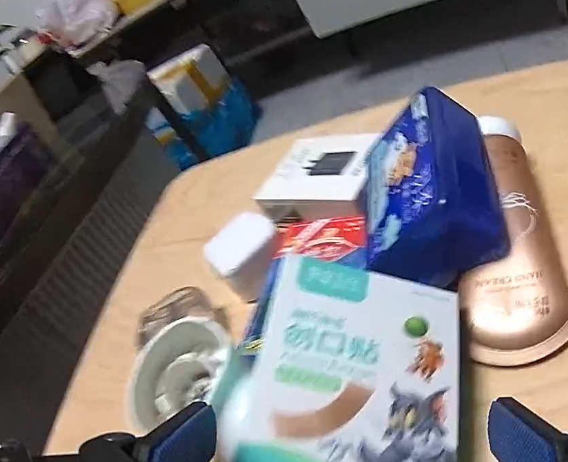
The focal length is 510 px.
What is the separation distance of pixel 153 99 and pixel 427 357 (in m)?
0.53

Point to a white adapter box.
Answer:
(315, 174)

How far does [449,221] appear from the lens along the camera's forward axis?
0.19 meters

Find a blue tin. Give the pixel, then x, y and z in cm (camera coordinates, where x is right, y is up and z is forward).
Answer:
(437, 188), at (6.0, 1.7, 19.3)

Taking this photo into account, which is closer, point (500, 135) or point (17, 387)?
point (500, 135)

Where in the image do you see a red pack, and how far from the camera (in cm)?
(326, 236), 26.5 cm

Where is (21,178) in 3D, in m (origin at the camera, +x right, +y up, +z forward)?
(-0.269, 0.059, 0.470)

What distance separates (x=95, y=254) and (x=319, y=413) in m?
0.44

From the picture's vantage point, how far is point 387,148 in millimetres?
249

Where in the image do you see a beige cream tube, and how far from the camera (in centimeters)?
[519, 276], 19.1 centimeters

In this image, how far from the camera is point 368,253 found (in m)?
0.22

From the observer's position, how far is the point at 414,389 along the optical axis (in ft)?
0.51

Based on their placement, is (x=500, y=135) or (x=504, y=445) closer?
(x=504, y=445)

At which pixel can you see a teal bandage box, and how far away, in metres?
[349,406], 0.150 metres

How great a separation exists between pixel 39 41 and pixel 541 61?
1503 mm

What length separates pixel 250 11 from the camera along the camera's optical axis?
4.352ft

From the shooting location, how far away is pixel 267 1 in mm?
1293

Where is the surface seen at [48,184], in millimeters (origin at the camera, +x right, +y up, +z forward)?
(-250, 53, 498)

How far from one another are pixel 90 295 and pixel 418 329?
0.43 m

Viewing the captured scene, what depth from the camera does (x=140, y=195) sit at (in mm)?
609

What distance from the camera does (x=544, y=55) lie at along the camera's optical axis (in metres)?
1.00

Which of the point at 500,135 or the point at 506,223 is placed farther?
the point at 500,135
